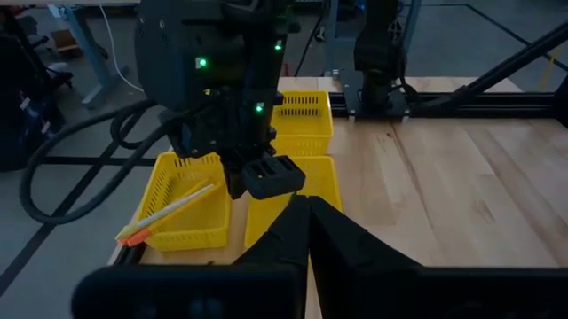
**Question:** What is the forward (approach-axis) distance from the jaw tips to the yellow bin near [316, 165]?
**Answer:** 29.8 cm

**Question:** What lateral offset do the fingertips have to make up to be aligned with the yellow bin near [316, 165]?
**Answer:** 3.3 cm right

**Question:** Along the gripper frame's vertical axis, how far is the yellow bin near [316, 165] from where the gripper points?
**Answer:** 9.3 cm down

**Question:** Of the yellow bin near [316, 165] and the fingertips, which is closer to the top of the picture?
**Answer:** the yellow bin near [316, 165]

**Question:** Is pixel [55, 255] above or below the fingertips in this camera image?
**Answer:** below

